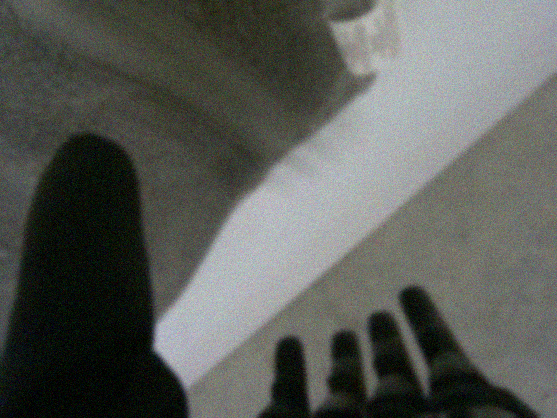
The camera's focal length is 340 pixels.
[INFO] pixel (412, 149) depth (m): 0.422
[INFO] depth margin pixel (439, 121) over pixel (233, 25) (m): 0.240
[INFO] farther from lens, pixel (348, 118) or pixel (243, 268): pixel (243, 268)
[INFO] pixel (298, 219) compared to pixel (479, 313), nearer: pixel (298, 219)
